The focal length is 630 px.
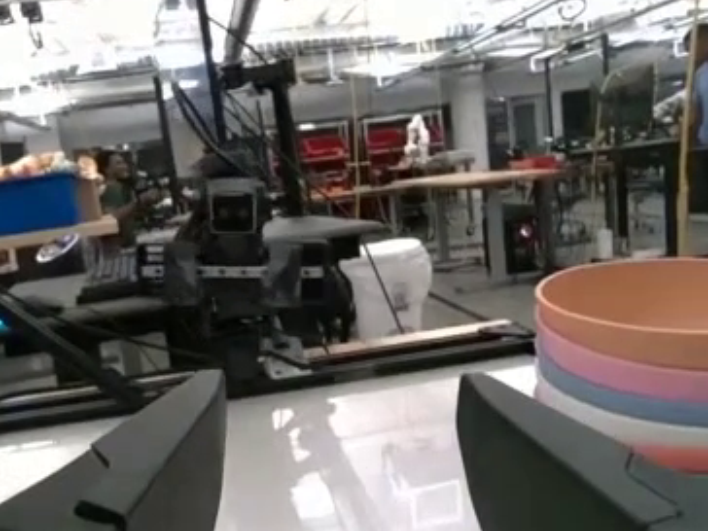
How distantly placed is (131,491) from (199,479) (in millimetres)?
25

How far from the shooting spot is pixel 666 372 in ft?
1.098

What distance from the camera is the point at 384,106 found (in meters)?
5.246

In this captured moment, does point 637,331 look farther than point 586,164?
No

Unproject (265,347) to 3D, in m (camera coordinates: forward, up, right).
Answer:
(0.765, -0.101, -0.110)

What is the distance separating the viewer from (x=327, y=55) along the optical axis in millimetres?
5052

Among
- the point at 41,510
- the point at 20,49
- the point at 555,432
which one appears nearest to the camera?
the point at 41,510

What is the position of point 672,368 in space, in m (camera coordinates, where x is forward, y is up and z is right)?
(0.333, -0.052, 0.158)

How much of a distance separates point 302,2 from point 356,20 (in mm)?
447

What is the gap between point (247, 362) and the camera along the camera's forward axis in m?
0.737

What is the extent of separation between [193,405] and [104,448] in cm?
1.7

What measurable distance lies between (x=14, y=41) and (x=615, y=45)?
473.1 cm

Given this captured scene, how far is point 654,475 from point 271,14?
5230 mm

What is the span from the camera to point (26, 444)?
63.7 cm

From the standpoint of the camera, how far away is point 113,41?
4583mm

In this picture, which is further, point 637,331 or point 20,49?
point 20,49

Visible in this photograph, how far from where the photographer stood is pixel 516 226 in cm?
482.6

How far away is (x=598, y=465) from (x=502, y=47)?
571.7 cm

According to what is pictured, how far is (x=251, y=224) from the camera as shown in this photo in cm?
63.3

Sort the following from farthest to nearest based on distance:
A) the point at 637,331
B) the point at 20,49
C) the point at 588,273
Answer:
the point at 20,49, the point at 588,273, the point at 637,331

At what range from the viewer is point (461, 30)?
17.235ft

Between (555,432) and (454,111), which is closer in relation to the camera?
(555,432)

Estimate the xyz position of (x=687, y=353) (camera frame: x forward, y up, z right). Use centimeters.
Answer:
(32.8, -4.4, 16.2)
